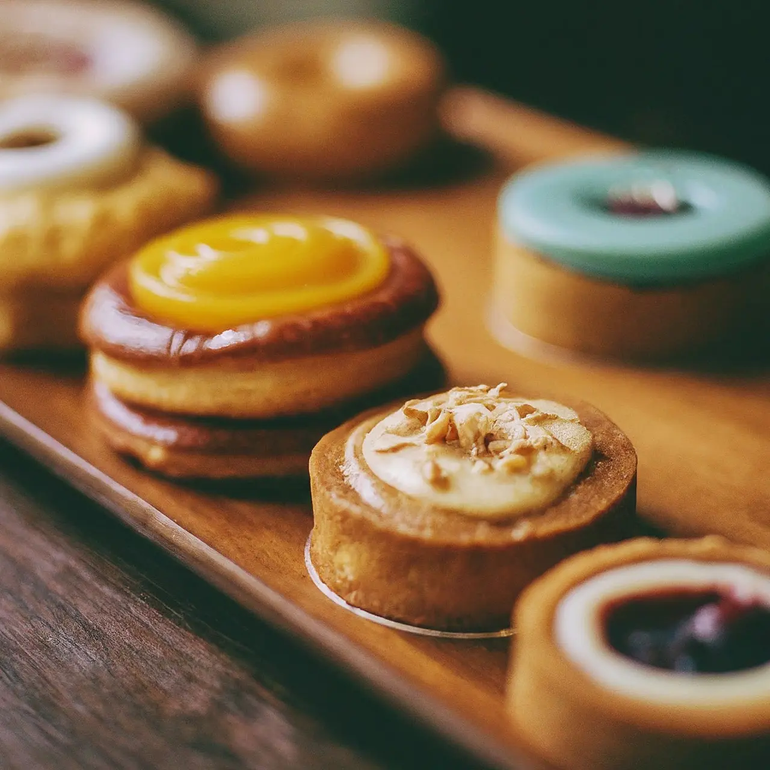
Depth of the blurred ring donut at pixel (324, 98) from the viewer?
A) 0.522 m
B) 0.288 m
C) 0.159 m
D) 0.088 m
A
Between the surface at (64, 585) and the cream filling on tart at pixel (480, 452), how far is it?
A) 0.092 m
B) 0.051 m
A
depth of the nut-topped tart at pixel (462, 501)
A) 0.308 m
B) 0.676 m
A
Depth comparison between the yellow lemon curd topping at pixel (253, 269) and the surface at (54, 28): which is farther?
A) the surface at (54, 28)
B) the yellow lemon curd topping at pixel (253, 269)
A
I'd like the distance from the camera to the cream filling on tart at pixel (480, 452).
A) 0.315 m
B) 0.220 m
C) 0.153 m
A
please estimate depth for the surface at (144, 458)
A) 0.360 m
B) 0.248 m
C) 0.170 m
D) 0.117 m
A
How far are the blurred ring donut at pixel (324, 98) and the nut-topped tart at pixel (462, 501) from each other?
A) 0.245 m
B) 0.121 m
A
